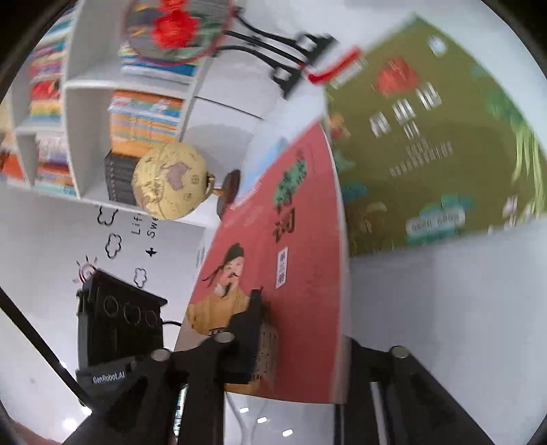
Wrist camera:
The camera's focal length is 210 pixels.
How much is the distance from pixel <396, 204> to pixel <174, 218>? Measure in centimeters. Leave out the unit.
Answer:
46.4
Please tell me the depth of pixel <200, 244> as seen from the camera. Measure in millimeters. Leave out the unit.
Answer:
877
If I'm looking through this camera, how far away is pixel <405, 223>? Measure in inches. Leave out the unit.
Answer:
4.5
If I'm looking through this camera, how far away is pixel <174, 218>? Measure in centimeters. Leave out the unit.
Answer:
45.7
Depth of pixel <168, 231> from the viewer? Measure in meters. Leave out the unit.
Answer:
1.906
